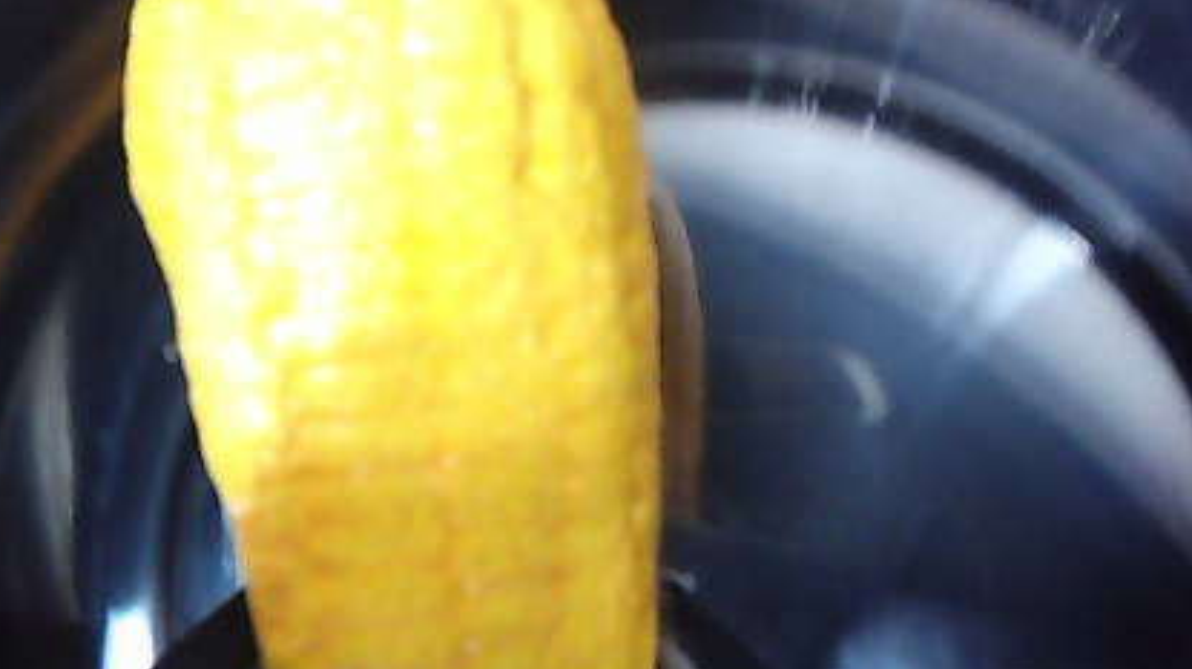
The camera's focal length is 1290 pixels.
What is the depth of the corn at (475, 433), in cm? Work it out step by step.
True size ≈ 3.6 cm
Opposite edges: (208, 470), (660, 409)
Apparent size = √((660 - 208)² + (470 - 409)²) = 456 px
Depth = focal length · true size / apparent size = 1290 · 3.6 / 456 = 10.2 cm
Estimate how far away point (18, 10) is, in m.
0.15
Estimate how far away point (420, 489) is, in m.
0.10
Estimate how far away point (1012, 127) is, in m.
0.18
